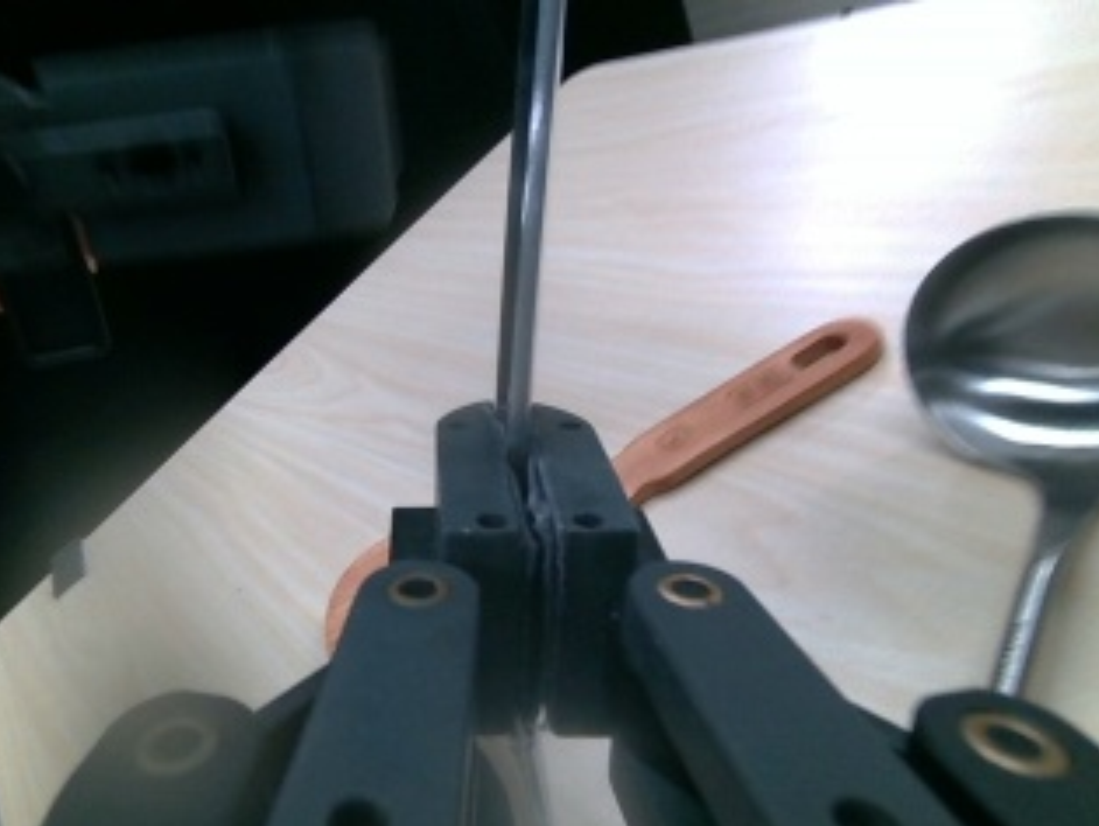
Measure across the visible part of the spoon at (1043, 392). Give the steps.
Actual size ≈ 9.2 cm
Edge pixels: (1043, 215), (1043, 600)
Size in the image = 600 − 215 = 385 px
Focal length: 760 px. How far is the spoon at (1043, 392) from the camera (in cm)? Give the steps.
Distance = focal length × actual size / size in the image = 760 × 9.2 / 385 = 18.2 cm
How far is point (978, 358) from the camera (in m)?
0.203
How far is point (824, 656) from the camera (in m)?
0.193
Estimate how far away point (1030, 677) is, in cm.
16.8
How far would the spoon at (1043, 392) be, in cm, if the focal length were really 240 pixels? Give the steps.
Distance = focal length × actual size / size in the image = 240 × 9.2 / 385 = 5.7 cm
